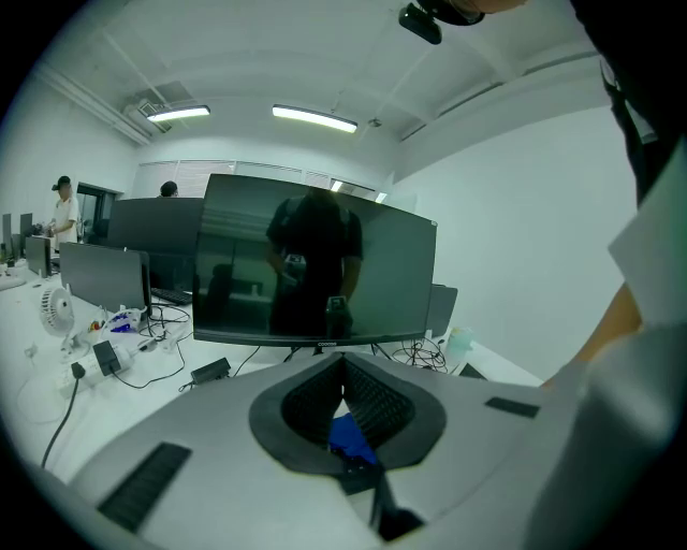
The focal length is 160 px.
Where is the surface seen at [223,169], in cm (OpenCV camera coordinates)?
(-208.1, -182.7, 215.0)

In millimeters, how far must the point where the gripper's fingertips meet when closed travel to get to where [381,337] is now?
340

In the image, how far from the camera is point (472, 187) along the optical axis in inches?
52.13

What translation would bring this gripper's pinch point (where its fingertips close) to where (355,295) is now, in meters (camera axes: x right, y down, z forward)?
(0.022, 0.000, 0.270)

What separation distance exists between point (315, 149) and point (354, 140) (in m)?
0.808

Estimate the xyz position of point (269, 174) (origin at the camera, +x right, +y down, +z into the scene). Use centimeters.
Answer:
(-125.5, -170.5, 238.7)

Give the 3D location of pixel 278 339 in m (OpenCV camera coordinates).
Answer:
(-0.143, 0.147, 0.329)

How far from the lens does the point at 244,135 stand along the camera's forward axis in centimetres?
208.1

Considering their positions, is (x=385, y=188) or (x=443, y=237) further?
(x=385, y=188)

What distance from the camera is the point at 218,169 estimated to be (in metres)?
2.120

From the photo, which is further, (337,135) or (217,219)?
(337,135)

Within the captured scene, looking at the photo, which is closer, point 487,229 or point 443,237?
point 487,229

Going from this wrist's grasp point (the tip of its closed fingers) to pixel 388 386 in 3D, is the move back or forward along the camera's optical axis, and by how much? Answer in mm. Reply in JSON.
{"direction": "back", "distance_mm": 49}

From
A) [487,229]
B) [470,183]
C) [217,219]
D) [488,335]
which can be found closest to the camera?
[217,219]

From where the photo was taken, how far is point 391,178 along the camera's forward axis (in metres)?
2.353

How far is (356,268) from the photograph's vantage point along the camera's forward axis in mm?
376

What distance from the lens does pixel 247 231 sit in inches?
11.67

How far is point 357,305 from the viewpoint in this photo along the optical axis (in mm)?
384

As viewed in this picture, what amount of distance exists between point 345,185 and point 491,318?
2.988 m

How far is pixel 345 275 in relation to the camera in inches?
14.48

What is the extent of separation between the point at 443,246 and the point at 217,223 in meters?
2.004

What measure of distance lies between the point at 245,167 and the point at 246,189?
9.742 ft

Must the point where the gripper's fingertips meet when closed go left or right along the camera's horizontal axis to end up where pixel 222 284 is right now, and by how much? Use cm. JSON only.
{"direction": "left", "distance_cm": 25.5}

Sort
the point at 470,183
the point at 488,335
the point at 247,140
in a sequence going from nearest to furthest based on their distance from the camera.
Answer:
the point at 488,335 → the point at 470,183 → the point at 247,140

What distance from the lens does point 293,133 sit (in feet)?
7.540

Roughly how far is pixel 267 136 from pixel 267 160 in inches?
18.86

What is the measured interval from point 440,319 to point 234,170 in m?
3.436
